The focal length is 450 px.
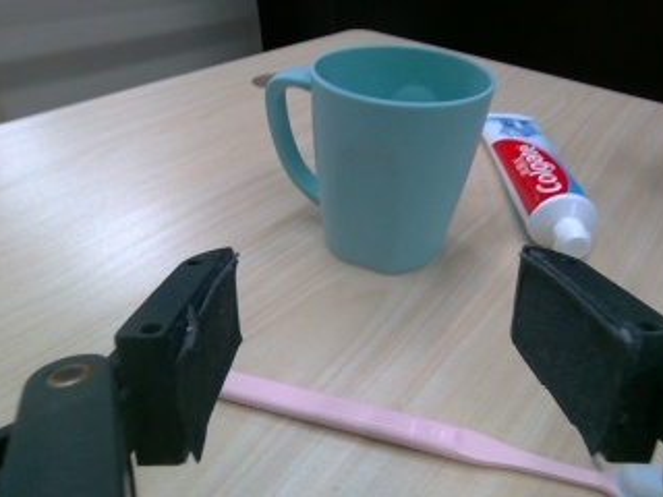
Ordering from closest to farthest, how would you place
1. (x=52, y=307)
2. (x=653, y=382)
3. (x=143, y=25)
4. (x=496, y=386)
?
1. (x=653, y=382)
2. (x=496, y=386)
3. (x=52, y=307)
4. (x=143, y=25)

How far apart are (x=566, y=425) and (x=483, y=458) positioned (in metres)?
0.04

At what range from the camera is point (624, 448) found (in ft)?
0.24

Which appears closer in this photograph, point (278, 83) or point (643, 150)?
point (278, 83)

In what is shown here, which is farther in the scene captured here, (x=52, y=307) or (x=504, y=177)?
(x=504, y=177)

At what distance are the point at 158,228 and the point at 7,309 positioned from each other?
0.09m

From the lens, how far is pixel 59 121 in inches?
15.38

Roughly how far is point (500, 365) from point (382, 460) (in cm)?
7.3

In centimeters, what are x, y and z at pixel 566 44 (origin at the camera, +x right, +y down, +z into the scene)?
(57.2, -49.6, 108.3)

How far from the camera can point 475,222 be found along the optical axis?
29.2 cm

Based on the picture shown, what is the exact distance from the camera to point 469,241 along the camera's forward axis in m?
0.28

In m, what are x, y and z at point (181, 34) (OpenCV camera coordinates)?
(-0.496, -0.708, 1.480)

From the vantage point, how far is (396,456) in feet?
0.56

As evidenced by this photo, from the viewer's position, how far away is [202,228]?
0.912 feet

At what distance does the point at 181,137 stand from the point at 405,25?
3.834 ft

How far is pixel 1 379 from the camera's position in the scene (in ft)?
0.63

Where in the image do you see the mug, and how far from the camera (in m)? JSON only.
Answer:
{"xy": [402, 156], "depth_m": 0.197}

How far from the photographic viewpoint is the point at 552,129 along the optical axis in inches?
16.26

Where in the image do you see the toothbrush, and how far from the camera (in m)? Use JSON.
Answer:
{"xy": [392, 425], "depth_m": 0.178}
